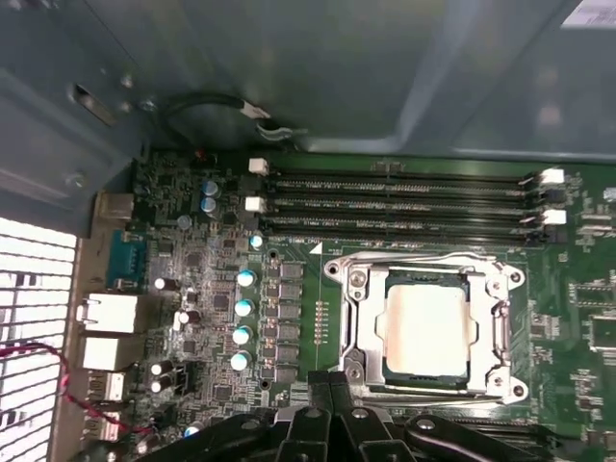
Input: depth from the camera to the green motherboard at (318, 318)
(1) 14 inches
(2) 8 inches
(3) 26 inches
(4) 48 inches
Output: (2) 8 inches
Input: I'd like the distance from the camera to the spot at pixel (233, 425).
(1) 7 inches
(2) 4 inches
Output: (2) 4 inches
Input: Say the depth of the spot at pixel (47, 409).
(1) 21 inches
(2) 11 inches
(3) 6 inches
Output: (3) 6 inches
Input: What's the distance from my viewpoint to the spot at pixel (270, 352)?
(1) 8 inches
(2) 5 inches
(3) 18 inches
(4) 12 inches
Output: (1) 8 inches
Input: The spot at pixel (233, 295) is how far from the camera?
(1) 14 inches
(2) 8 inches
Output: (2) 8 inches
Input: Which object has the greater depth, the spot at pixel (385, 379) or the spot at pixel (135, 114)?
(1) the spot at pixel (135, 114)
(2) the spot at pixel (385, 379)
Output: (2) the spot at pixel (385, 379)
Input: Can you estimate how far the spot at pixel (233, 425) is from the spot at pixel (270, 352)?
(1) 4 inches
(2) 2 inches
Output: (1) 4 inches
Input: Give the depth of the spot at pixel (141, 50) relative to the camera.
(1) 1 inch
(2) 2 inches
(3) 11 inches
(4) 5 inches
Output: (4) 5 inches
